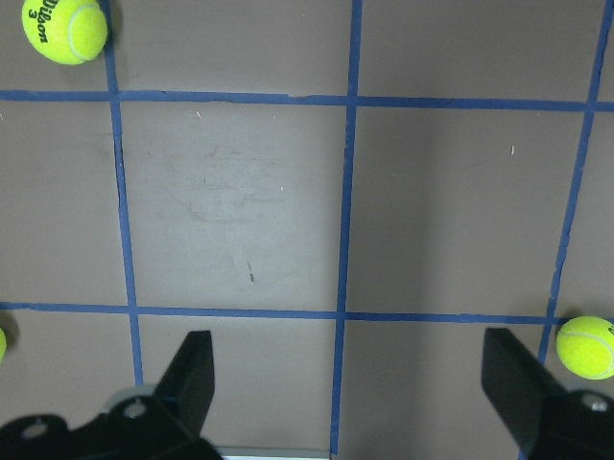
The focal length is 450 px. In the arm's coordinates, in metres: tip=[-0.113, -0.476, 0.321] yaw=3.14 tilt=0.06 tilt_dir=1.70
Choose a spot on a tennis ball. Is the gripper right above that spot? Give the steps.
Tennis ball: at (67, 31)
Going straight down, the gripper lands at: (329, 184)
Gap right in the picture: about -0.218 m
Gap up in the picture: about 0.146 m
Picture right, in the arm's axes = (cos(yaw), sin(yaw)) = (cos(3.14), sin(3.14)) = (-1.000, 0.002)
Picture up, in the arm's axes = (-sin(yaw), cos(yaw)) = (-0.002, -1.000)
Move = gap right * picture right + gap up * picture up = -0.218 * (-1.000, 0.002) + 0.146 * (-0.002, -1.000) = (0.218, -0.146) m
Target = tip + move = (-0.113, -0.476) + (0.218, -0.146) = (0.105, -0.622) m
Distance to move = sqrt(0.218^2 + (-0.146)^2) = 0.262 m
Lined up (within 0.02 m)? 0.262 >= 0.02, so no
